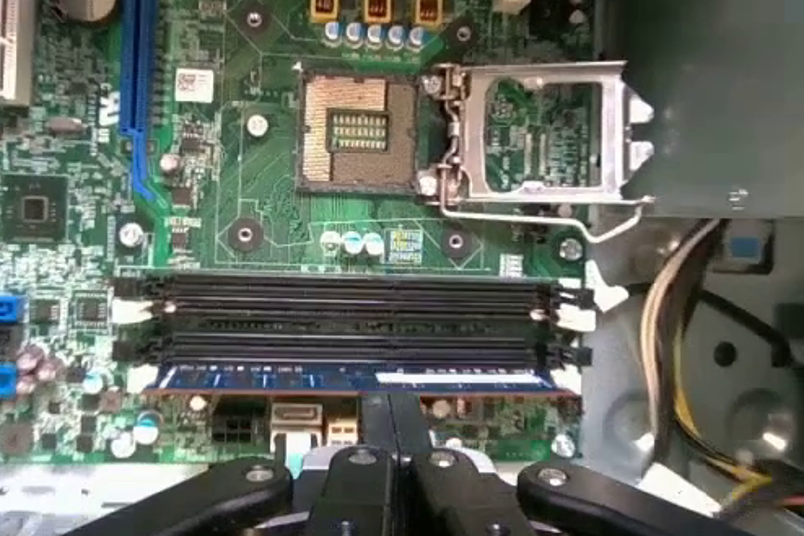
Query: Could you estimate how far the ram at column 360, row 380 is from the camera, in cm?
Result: 21 centimeters
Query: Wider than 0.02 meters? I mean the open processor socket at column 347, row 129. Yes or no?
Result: Yes
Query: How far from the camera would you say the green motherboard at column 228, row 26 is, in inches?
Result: 9 inches
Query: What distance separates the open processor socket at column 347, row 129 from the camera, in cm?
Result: 23 centimeters
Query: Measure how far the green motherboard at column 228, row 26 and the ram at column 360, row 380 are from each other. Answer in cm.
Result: 13 centimeters
